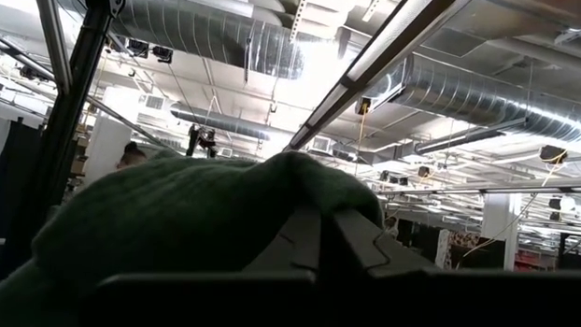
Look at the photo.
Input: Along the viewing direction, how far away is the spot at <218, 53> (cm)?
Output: 243.3 cm
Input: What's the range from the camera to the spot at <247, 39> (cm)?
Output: 228.3 cm
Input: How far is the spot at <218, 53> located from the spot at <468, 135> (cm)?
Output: 270.2 cm
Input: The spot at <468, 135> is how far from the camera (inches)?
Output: 128.6 in
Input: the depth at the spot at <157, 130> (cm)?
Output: 444.4 cm
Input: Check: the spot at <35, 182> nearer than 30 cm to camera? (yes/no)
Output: no
